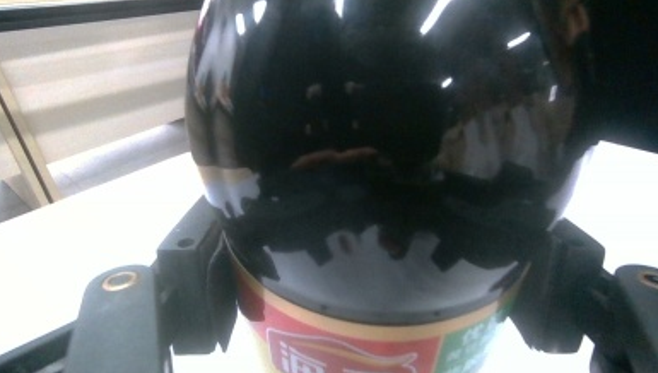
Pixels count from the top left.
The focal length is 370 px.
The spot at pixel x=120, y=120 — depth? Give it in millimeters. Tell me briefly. Somewhere near 1343 mm.
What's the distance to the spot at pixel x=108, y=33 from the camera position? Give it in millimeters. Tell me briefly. Roughly 1199 mm from the viewpoint.
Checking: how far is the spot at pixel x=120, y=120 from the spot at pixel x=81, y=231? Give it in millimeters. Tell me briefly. My estimate is 1226 mm.
